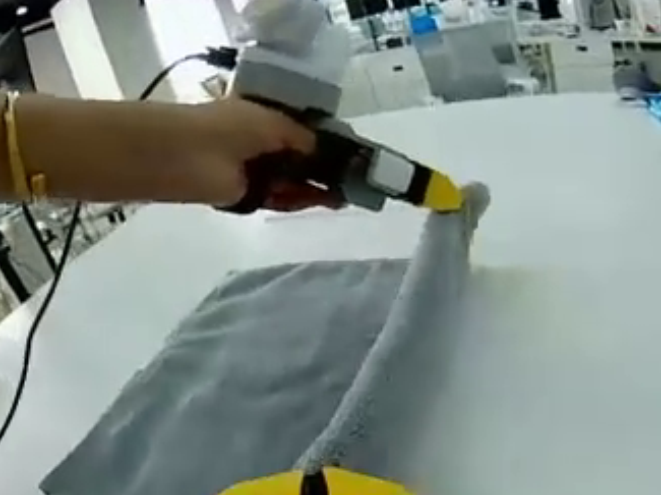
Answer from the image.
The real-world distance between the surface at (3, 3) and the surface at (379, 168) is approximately 527 centimeters.
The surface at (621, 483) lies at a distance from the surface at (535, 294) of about 19 centimeters.
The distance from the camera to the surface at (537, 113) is 82 centimeters.
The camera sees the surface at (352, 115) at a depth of 301 centimeters.
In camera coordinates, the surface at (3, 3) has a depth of 308 centimeters.
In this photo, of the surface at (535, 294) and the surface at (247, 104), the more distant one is the surface at (535, 294).
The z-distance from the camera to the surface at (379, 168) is 26 centimeters.
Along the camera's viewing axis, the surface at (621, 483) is 17 centimeters out.
